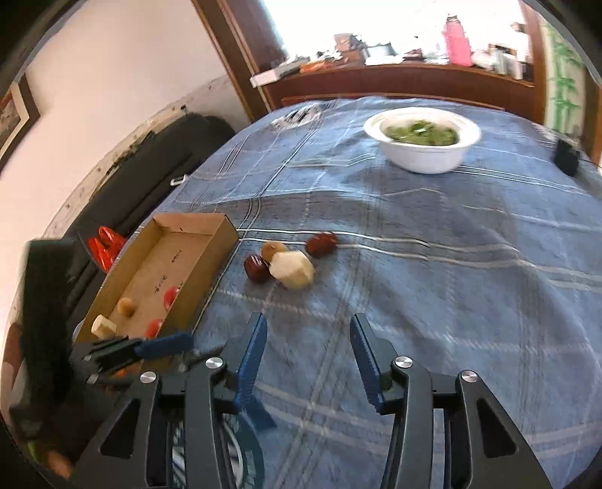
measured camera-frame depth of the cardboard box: 0.25 m.
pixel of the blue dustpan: Not visible.
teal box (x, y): Teal box not visible.
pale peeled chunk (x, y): (292,270)
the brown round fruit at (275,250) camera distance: 0.21 m.
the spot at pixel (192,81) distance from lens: 1.04 m.
